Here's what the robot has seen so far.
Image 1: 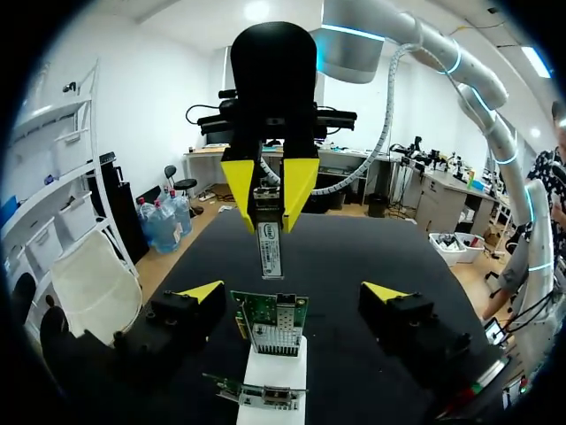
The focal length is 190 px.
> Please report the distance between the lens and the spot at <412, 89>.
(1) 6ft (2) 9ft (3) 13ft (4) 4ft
(1)
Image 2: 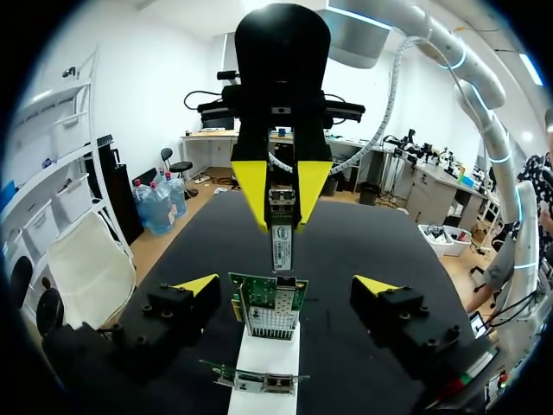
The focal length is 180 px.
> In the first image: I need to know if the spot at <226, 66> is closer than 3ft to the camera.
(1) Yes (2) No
(2)
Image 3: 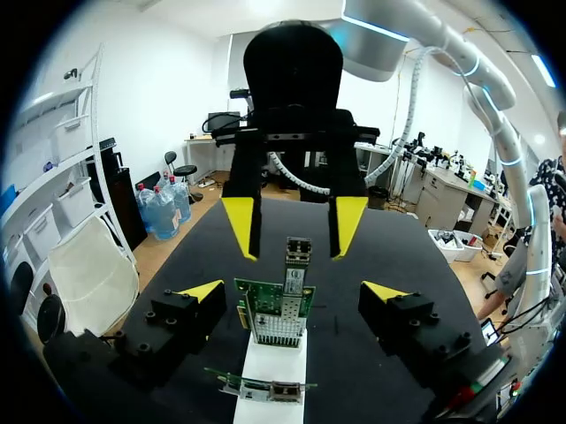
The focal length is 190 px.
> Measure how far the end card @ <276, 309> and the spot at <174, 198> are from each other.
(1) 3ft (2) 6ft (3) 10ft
(2)
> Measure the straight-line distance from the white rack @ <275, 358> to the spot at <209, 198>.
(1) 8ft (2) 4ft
(1)
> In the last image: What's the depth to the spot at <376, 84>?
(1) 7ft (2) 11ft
(1)
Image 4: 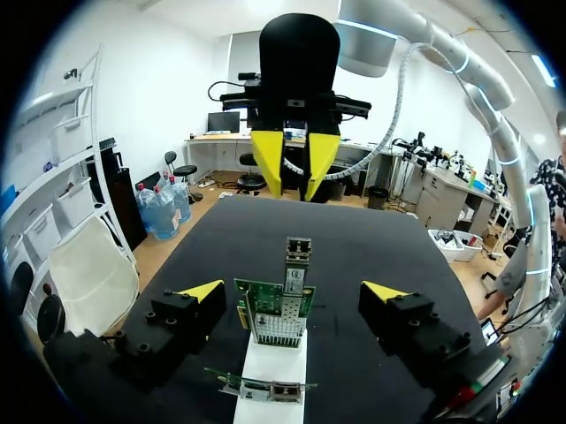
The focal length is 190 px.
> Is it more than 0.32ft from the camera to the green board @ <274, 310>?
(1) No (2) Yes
(2)
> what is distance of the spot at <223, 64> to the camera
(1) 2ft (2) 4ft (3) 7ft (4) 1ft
(3)
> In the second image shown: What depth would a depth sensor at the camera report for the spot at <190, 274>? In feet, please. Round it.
1ft
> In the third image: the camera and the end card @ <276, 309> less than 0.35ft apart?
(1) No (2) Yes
(1)
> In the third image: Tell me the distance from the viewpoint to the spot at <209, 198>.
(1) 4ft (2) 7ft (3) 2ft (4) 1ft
(2)
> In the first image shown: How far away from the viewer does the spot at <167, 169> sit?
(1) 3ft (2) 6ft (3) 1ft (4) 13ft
(2)
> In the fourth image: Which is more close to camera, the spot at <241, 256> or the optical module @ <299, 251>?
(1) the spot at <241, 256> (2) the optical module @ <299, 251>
(2)
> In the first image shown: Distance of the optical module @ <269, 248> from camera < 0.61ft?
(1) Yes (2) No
(1)
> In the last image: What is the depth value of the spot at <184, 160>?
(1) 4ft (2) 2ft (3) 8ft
(3)
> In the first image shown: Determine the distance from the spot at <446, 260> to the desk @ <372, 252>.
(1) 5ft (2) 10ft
(1)
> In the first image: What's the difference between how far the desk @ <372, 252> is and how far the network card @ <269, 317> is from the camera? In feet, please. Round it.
1ft
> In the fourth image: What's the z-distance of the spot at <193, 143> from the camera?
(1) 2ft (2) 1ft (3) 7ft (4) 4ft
(3)
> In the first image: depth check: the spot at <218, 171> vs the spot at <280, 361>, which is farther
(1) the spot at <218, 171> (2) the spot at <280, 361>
(1)
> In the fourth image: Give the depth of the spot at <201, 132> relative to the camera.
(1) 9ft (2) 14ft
(1)
